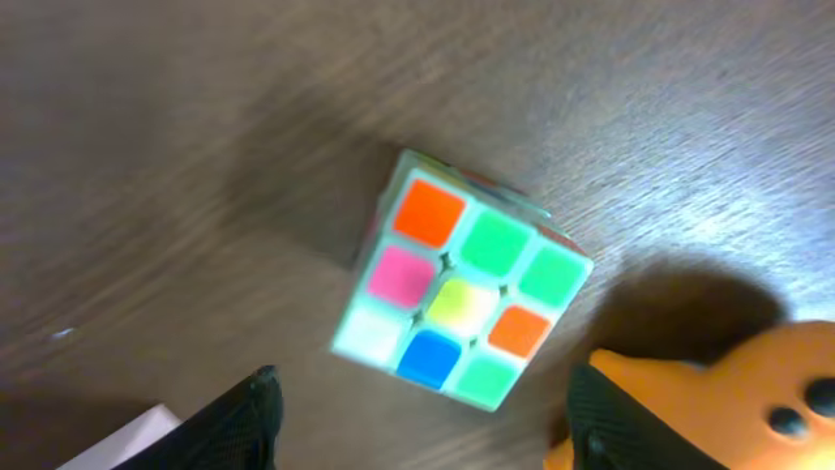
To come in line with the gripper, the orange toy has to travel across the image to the left.
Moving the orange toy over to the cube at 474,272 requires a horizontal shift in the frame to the left.
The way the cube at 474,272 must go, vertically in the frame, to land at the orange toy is down.
